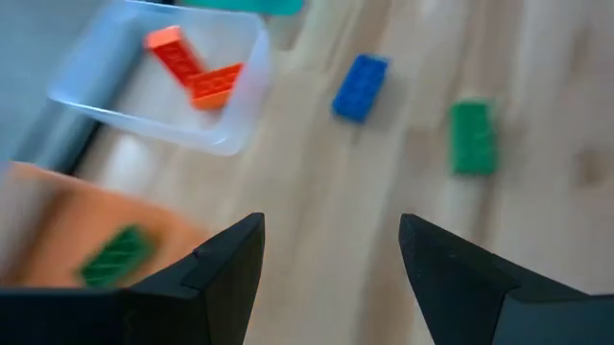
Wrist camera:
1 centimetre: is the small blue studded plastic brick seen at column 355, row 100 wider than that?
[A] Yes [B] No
[A] Yes
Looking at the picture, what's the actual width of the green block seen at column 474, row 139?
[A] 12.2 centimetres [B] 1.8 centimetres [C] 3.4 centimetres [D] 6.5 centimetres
[C] 3.4 centimetres
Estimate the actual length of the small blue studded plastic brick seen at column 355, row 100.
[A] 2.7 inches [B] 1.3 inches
[A] 2.7 inches
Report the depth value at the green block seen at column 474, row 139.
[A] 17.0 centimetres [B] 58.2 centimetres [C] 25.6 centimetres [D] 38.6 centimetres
[C] 25.6 centimetres
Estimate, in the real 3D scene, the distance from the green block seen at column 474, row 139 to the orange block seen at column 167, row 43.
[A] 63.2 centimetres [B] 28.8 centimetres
[B] 28.8 centimetres
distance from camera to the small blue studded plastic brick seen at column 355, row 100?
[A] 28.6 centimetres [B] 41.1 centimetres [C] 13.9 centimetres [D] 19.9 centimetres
[A] 28.6 centimetres
